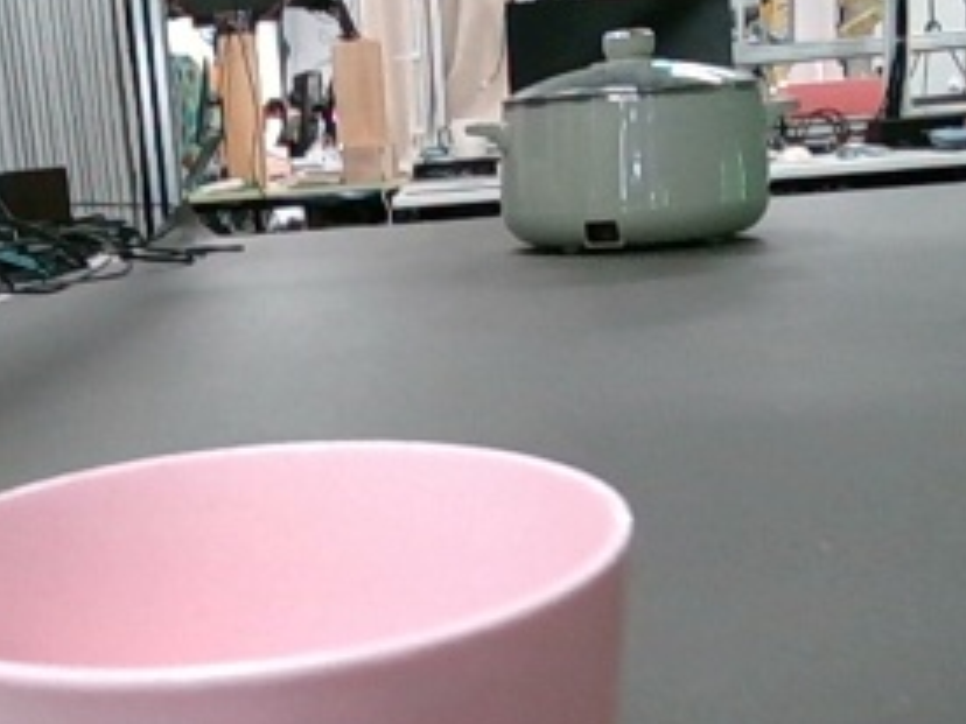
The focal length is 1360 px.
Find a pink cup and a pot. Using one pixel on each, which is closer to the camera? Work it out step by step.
Pink cup: pixel (250, 718), depth ≈ 9.9 cm
Pot: pixel (638, 148), depth ≈ 117.4 cm
Depths: 9.9 < 117.4
Closer: pink cup
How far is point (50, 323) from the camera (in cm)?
105.6
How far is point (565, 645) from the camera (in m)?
0.110
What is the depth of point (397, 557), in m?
0.161
